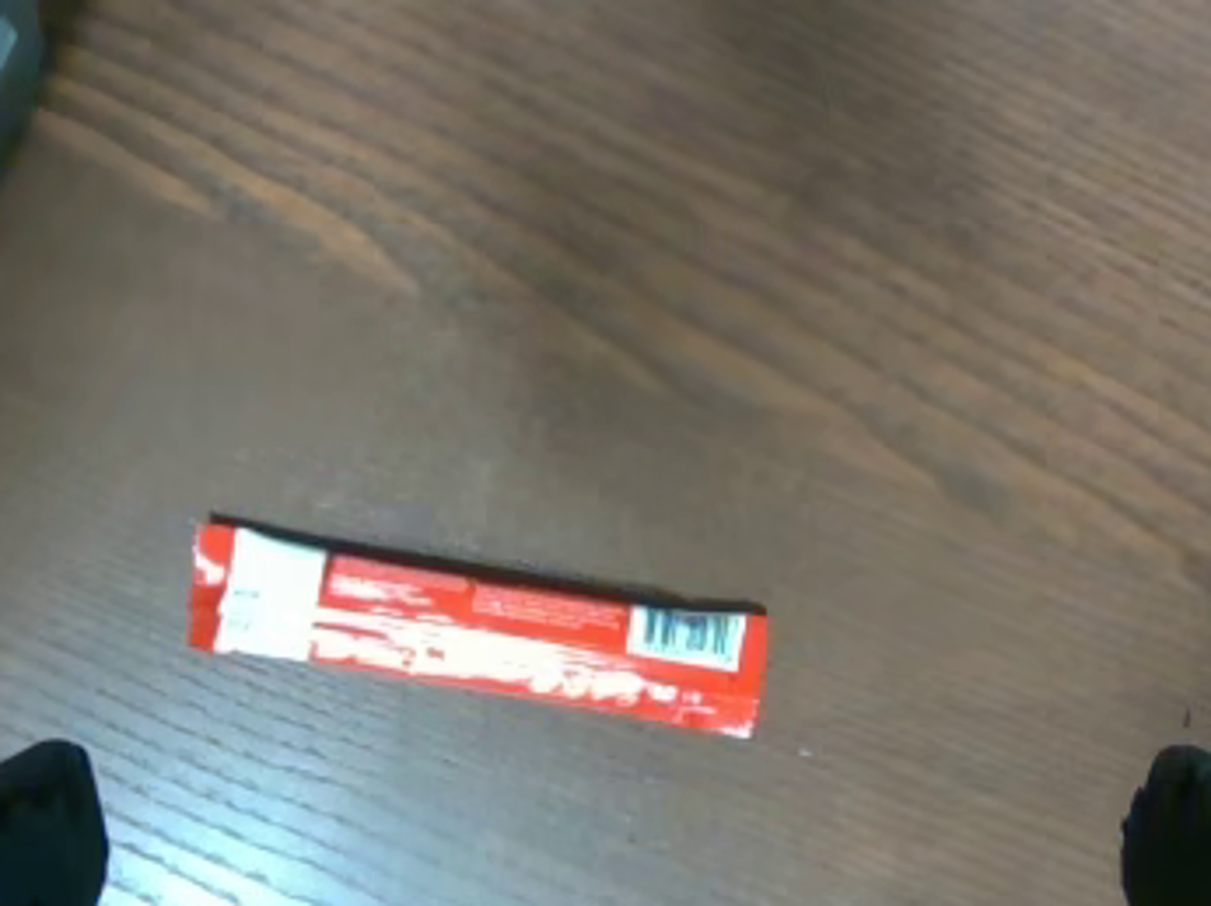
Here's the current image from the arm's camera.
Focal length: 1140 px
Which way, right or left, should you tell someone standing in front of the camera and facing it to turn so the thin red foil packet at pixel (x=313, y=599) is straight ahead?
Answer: Right
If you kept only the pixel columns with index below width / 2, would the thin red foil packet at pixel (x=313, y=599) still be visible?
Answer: Yes
